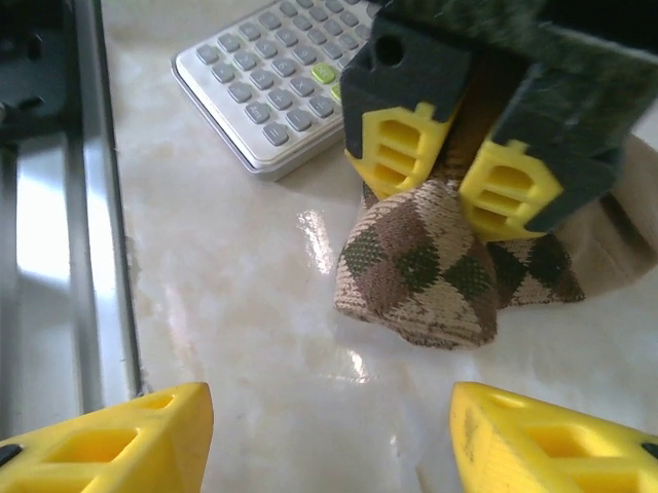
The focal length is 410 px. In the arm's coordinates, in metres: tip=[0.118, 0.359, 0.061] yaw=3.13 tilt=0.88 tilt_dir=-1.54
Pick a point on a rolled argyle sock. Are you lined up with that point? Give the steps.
Rolled argyle sock: pixel (422, 262)
Going straight down, the gripper lands at: (338, 413)
Offset right in the image ≈ 0.025 m
Offset up in the image ≈ 0.035 m
Image right, in the arm's axes = (cos(yaw), sin(yaw)) = (cos(3.13), sin(3.13)) = (-1.000, 0.012)
Image up, in the arm's axes = (-sin(yaw), cos(yaw)) = (-0.012, -1.000)
Move = offset right × image right + offset up × image up = 0.025 × (-1.000, 0.012) + 0.035 × (-0.012, -1.000) = (-0.025, -0.035) m
Target = tip + move = (0.118, 0.359) + (-0.025, -0.035) = (0.093, 0.324) m
Distance to move = √((-0.025)² + (-0.035)²) = 0.043 m
Lined up (within 0.02 m)? 0.043 ≥ 0.02, so no
